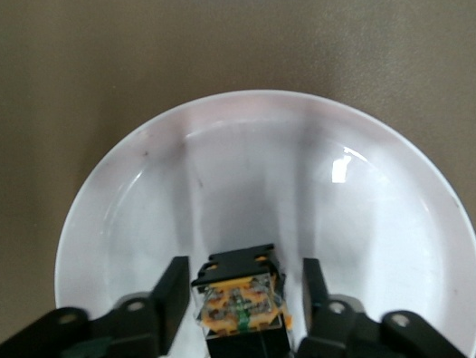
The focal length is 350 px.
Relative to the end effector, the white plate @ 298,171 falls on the right.
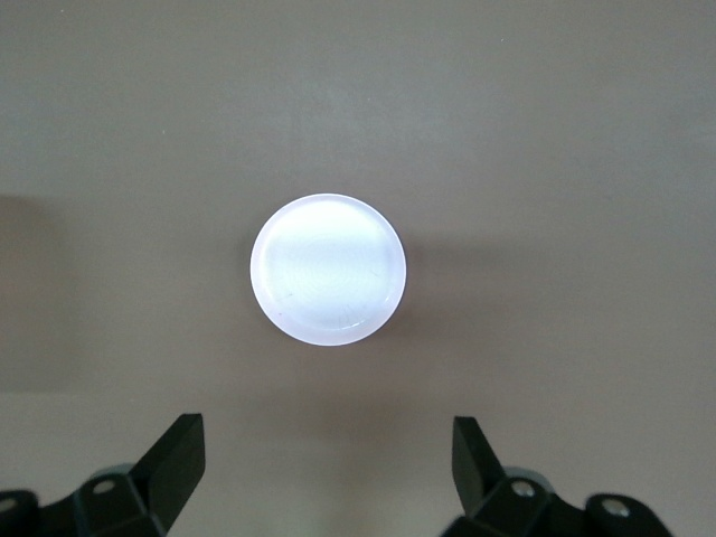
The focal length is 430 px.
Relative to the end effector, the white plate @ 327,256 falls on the left.
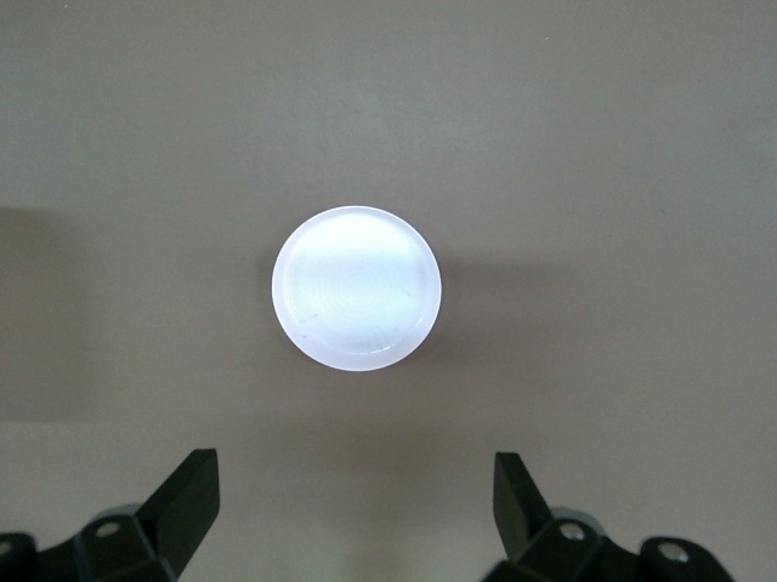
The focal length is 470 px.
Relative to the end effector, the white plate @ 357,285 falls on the left.
